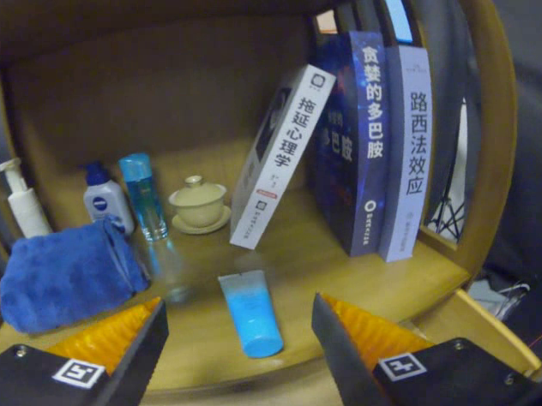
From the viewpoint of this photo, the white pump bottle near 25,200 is 10.5 inches away.
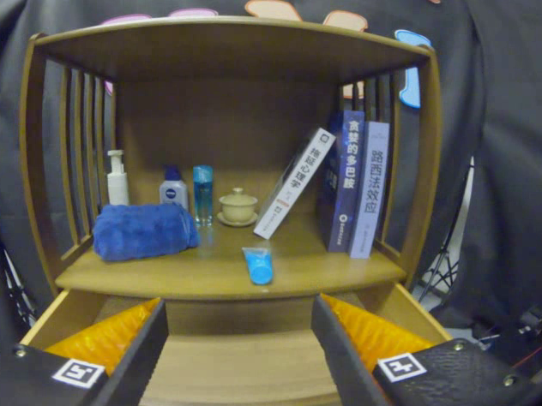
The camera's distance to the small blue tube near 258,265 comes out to 14.1 inches.
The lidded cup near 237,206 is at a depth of 21.7 inches.
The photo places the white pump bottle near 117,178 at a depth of 19.4 inches.
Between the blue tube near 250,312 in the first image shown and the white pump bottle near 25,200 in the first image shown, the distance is 13.1 inches.
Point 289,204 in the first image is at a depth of 18.0 inches.
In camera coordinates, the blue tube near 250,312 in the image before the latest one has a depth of 8.1 inches.
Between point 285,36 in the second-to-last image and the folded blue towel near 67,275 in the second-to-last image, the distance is 19.3 inches.
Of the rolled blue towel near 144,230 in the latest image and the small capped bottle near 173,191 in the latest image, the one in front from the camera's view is the rolled blue towel.
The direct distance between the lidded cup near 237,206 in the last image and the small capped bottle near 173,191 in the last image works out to 5.6 inches.
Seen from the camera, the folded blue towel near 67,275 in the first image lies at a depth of 8.0 inches.
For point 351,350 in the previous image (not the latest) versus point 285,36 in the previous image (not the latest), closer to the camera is point 351,350 in the previous image (not the latest).
